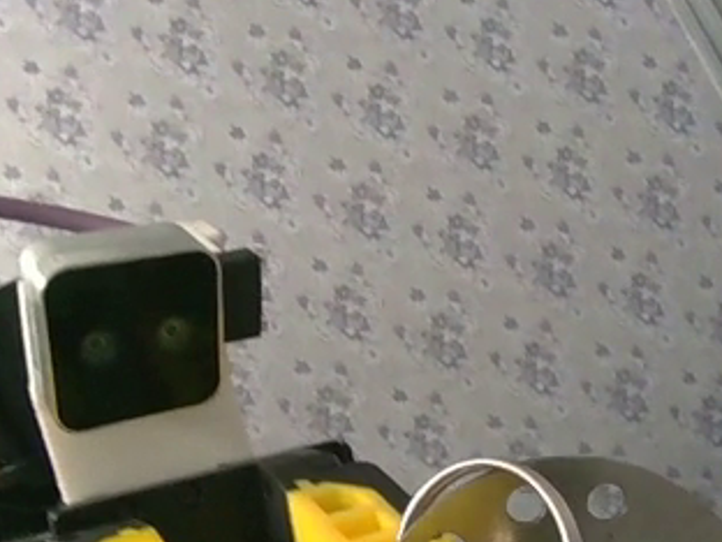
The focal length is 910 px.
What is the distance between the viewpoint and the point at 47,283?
0.646ft

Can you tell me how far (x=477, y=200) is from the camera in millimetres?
796

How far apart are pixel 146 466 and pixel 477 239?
0.60m

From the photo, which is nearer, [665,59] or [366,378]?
[366,378]

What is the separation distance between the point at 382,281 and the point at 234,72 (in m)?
0.22

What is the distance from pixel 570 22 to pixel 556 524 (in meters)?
0.79

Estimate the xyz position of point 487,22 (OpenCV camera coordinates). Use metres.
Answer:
(0.110, -0.217, 0.808)

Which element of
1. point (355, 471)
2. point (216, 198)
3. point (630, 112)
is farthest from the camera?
point (630, 112)

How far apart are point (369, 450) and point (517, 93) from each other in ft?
1.11

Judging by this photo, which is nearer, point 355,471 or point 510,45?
point 355,471

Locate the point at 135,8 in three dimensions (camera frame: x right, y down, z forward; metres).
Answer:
(-0.188, -0.218, 0.764)

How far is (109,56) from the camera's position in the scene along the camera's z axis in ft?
2.49

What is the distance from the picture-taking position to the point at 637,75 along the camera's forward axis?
0.82 m

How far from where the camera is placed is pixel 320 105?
2.562 ft

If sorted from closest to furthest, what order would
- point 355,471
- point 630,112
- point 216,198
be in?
point 355,471, point 216,198, point 630,112

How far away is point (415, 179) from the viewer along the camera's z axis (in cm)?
78.9

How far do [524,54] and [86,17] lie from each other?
37.5 centimetres

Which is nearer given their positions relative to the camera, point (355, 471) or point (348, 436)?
point (355, 471)

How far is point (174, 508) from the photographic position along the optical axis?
21.6 cm

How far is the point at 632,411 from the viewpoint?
2.643ft

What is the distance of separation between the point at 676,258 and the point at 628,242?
49 millimetres

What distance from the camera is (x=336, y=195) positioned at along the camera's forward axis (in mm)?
777

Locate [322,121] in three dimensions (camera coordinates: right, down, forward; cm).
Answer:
(-3.3, -12.6, 78.0)
